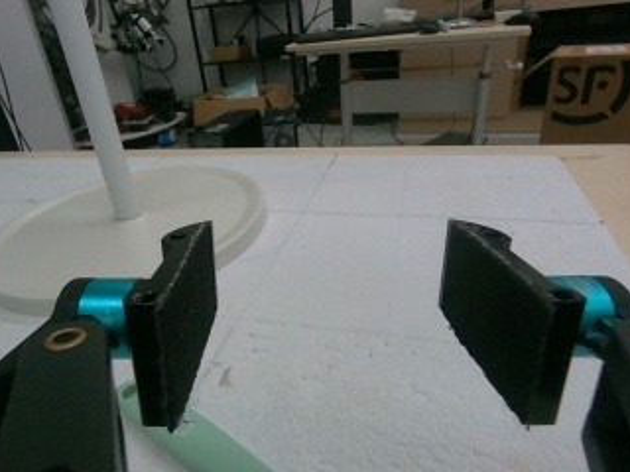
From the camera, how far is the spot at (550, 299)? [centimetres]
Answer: ~6.9 centimetres
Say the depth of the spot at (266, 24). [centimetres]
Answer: ~322.9 centimetres
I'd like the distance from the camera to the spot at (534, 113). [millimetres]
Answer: ~2407 millimetres
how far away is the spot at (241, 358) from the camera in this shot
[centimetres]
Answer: ~19.9 centimetres
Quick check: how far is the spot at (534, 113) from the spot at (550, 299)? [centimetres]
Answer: ~269.4 centimetres
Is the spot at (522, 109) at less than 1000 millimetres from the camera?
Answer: Nope
